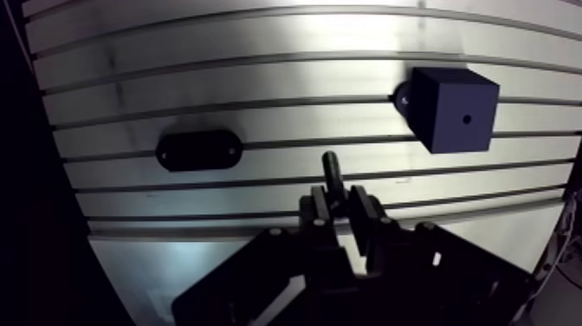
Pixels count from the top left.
Distance of the dark blue cube from the lens? Reply in plain English.
28.6 cm or so.
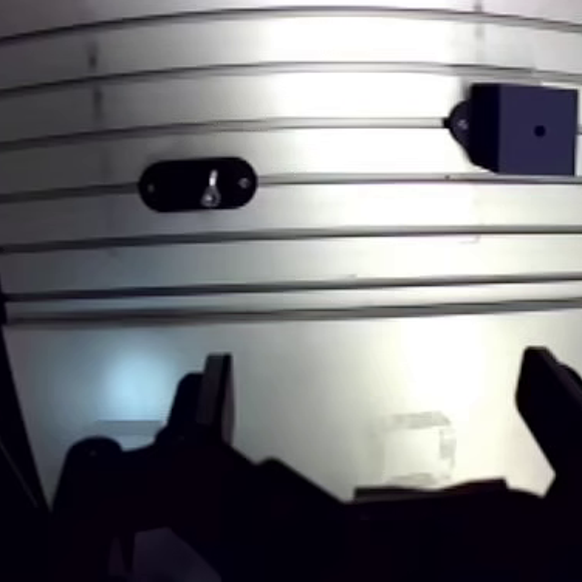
Distance of the black oval holder from the lens? Reply in plain English.
50.5 cm or so.
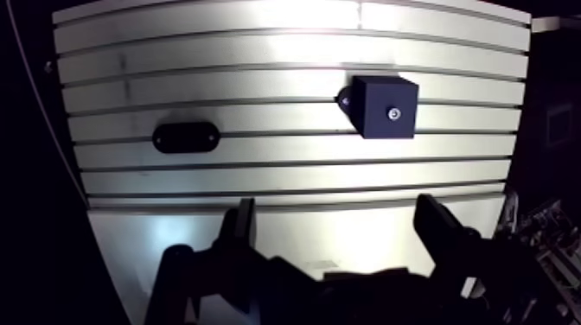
Distance of the dark blue cube block from the lens? Reply in plain English.
40.6 cm or so.
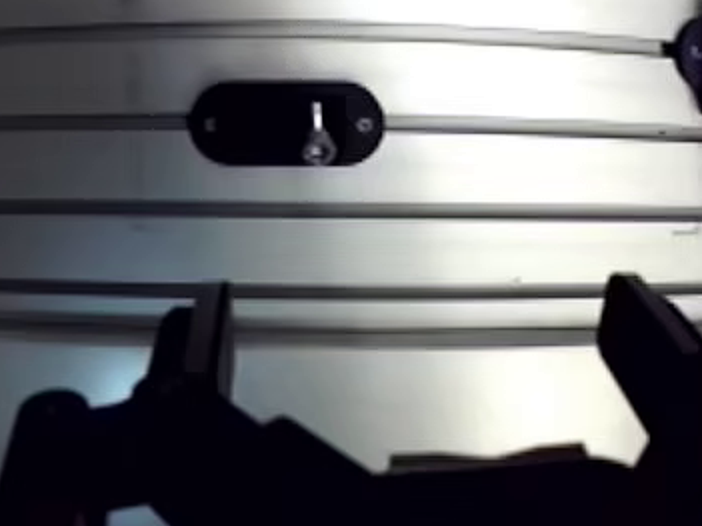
Distance of the desk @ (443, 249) from the lens? Reply in plain English.
43.8 cm or so.
